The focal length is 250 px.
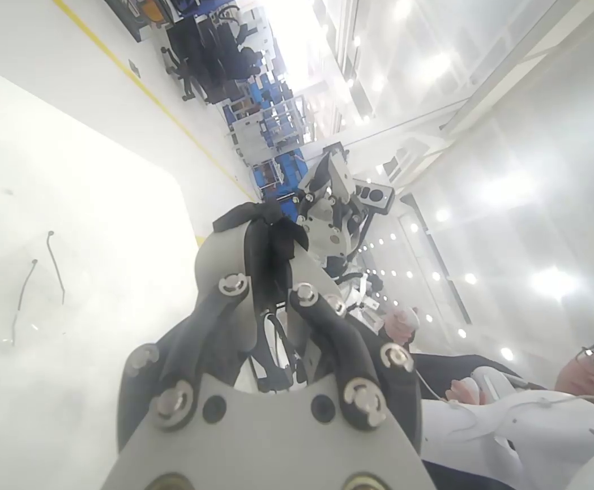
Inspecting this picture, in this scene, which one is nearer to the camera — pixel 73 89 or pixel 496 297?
pixel 73 89

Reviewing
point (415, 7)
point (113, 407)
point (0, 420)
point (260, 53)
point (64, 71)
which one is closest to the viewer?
point (0, 420)

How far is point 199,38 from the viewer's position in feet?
10.52

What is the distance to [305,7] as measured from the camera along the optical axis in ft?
22.95

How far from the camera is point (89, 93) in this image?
4.591ft

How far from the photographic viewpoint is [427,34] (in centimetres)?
673.1

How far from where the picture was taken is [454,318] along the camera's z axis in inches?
341.42

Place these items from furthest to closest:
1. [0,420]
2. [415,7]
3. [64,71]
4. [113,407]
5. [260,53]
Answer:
[415,7] > [260,53] > [64,71] > [113,407] > [0,420]

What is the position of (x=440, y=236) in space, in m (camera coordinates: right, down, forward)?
(4.803, -0.348, 9.064)

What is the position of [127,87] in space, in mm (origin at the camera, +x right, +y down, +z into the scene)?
(-1386, -1287, 1855)

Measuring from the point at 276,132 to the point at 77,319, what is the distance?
254.84 inches

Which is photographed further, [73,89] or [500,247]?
[500,247]

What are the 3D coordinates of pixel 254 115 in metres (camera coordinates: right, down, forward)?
(-1.073, -3.225, 5.919)

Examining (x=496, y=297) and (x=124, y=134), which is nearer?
(x=124, y=134)

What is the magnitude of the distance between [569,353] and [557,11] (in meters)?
7.28

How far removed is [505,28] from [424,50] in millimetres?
2043

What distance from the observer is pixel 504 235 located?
291.43 inches

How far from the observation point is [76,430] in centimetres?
28.5

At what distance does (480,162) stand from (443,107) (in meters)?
1.85

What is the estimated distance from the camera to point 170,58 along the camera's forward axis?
300.5 cm

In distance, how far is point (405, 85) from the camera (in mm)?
7692

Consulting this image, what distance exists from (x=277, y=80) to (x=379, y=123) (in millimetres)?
3138

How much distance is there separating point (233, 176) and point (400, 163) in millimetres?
6082
